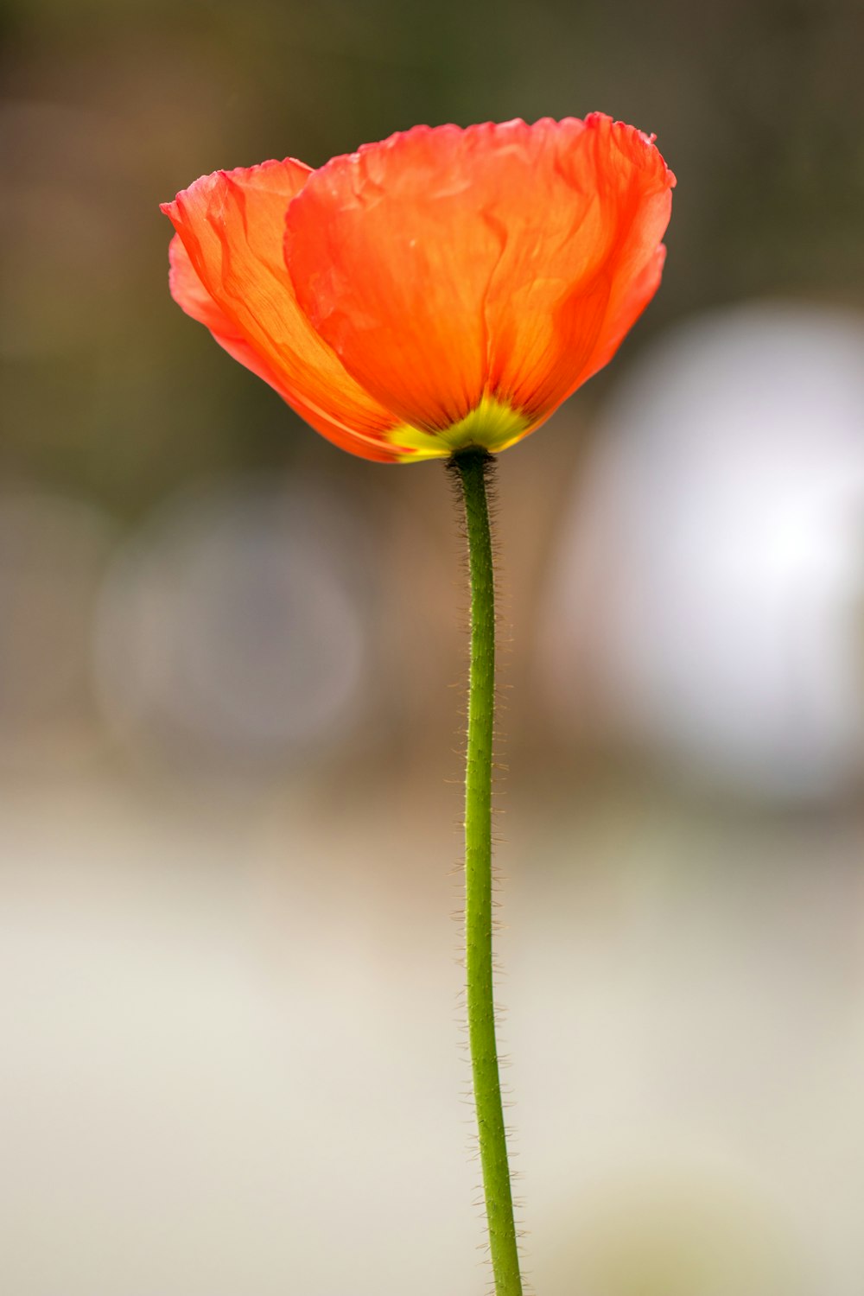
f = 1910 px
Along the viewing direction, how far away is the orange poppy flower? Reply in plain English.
10 inches from the camera.
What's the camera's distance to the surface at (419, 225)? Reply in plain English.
10 inches from the camera.
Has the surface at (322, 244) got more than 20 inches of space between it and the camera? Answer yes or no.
no
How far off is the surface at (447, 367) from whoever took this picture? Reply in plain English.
Its depth is about 10 inches.
